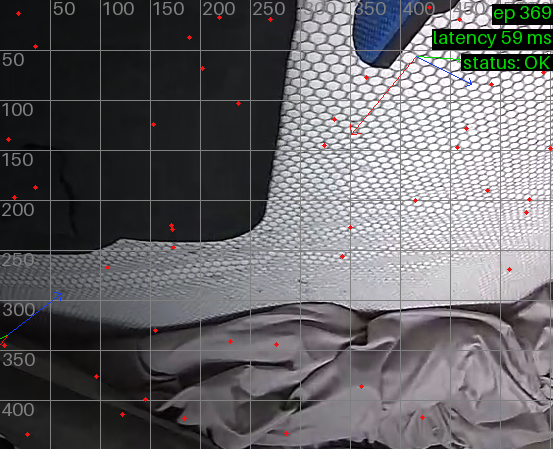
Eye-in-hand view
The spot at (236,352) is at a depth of 83.3 centimeters.
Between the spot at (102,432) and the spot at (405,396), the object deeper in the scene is the spot at (405,396).
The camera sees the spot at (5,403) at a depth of 70.2 centimeters.
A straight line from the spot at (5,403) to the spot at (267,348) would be 47.5 centimeters long.
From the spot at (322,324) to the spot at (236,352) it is 15.9 centimeters.
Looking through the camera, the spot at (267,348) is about 83.4 centimeters away.
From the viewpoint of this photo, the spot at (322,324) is 84.9 centimeters away.
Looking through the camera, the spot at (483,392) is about 91.9 centimeters away.
